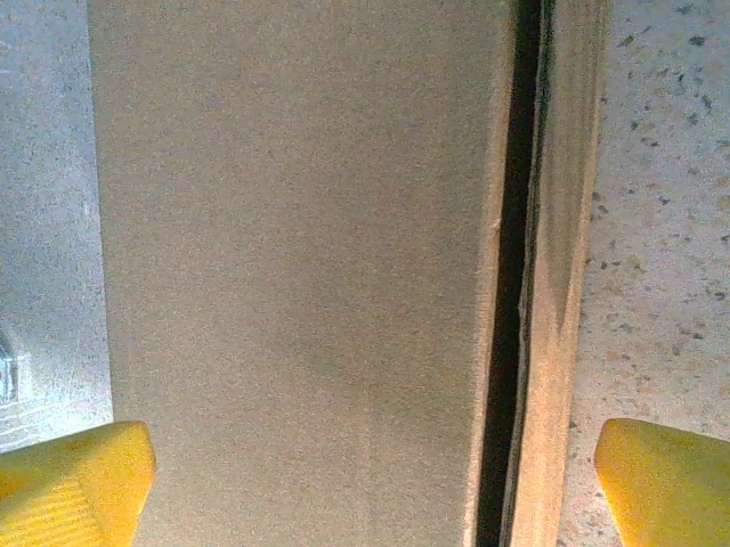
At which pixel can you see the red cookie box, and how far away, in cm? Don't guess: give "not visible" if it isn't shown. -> not visible
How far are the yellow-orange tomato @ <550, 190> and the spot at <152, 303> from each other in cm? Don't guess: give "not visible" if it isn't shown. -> not visible
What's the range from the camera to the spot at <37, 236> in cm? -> 37.6 centimeters
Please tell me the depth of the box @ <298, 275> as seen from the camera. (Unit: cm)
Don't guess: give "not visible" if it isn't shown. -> 13.3 centimeters
